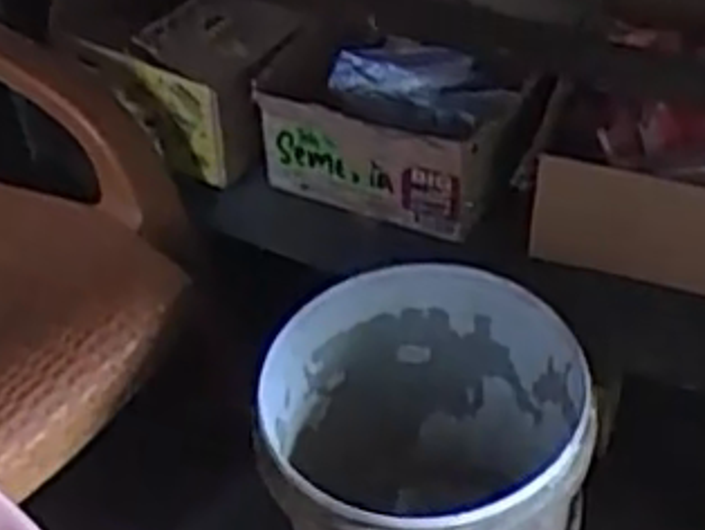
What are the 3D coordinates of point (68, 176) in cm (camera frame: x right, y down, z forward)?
(-32.0, -10.0, 146.0)

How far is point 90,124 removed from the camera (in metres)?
1.38

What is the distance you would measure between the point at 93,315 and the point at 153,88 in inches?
10.06

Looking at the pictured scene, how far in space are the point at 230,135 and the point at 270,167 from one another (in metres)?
0.06

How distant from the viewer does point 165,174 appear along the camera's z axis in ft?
4.62

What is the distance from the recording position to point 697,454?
133.8cm

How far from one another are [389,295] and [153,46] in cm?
37.4

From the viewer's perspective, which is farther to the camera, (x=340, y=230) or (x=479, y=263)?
(x=340, y=230)

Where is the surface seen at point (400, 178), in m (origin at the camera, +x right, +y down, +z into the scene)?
(0.050, -0.090, 1.335)

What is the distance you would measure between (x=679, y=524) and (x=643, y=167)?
0.40 meters

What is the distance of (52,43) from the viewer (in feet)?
4.66

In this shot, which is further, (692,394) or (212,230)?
(212,230)

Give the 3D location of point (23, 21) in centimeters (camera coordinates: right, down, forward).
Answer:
(-36.0, -26.7, 142.4)

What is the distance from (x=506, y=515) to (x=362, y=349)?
0.30 meters

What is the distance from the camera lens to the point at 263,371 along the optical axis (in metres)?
1.21

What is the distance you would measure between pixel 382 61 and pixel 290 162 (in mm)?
147

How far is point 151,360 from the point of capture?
1.30 m

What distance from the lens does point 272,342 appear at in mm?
1212

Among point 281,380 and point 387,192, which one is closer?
point 281,380

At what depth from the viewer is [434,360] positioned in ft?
4.46

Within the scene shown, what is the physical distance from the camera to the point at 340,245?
1.42 m
